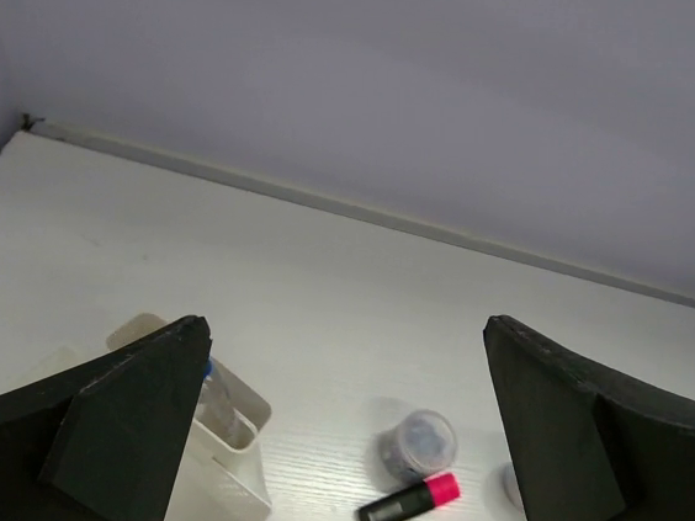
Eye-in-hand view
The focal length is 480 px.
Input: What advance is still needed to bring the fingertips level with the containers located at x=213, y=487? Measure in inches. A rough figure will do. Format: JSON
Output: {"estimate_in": 1}
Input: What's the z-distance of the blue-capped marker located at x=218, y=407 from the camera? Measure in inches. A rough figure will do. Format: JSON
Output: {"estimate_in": 13}
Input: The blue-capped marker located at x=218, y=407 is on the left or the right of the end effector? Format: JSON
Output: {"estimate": "left"}
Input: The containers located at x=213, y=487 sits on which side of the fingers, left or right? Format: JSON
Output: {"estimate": "left"}
